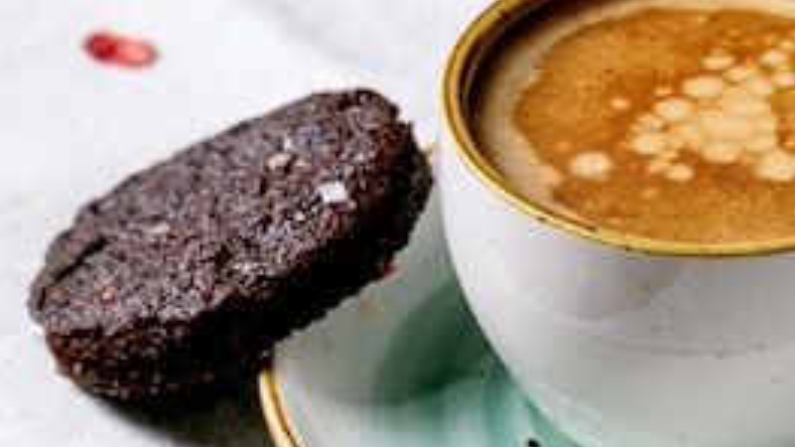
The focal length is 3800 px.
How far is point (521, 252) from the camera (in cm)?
45.0
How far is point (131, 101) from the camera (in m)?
0.571
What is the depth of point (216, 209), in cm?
49.1
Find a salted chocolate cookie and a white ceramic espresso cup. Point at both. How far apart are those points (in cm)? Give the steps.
Salted chocolate cookie: pixel (228, 249), depth ≈ 48.2 cm
White ceramic espresso cup: pixel (714, 303), depth ≈ 44.1 cm
Difference across the image ≈ 6.1 cm
Depth difference = 48.2 − 44.1 = 4.1 cm
Total distance = √(difference across the image² + depth difference²) = √(6.1² + 4.1²) = 7.3 cm
